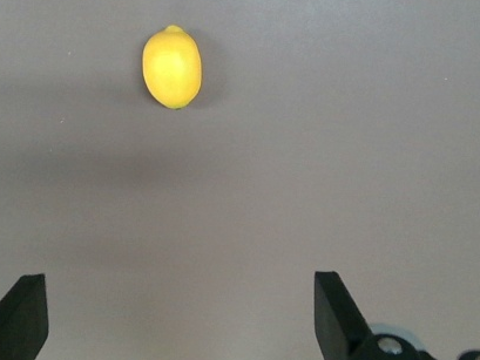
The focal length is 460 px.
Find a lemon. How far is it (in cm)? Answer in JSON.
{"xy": [173, 66], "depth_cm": 48.3}
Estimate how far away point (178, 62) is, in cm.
48.3
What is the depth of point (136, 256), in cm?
58.5
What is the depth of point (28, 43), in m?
0.539
